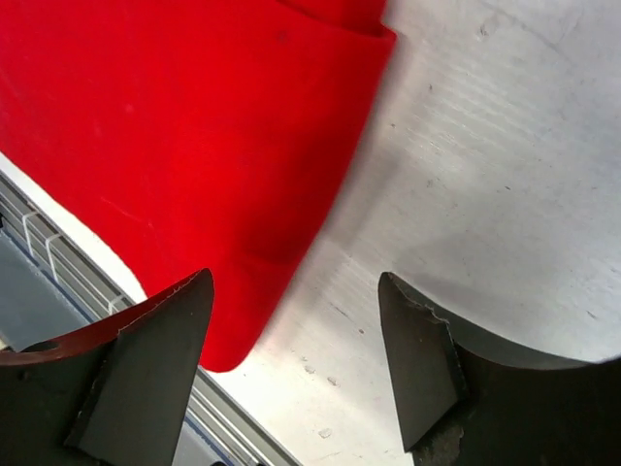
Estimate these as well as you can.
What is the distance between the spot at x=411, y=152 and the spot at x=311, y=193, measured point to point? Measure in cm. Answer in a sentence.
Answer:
It's about 3.9 cm.
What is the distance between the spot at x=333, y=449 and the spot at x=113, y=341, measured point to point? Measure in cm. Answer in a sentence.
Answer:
It's about 20.7 cm.
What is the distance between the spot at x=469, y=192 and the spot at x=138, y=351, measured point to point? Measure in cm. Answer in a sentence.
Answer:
It's about 10.7 cm.
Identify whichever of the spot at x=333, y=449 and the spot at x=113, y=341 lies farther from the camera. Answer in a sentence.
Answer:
I'd go with the spot at x=333, y=449.
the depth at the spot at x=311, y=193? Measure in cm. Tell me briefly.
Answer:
14.4 cm or so.
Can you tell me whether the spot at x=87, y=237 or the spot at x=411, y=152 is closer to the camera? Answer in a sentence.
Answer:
The spot at x=411, y=152 sits closer.
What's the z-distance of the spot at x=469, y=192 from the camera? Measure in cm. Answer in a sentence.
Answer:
It's roughly 12.5 cm from the lens.
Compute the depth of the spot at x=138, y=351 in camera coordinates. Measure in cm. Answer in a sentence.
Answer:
Its depth is about 8.7 cm.
